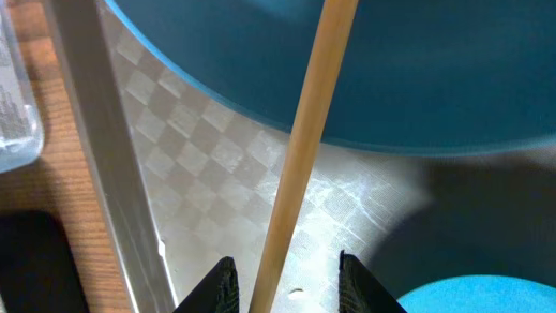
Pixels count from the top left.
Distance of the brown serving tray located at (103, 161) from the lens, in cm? 16.2
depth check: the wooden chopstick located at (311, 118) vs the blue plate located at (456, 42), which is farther blue plate
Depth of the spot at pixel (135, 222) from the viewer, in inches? 6.7
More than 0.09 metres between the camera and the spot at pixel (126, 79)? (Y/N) Y
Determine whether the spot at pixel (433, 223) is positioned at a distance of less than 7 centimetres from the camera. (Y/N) N
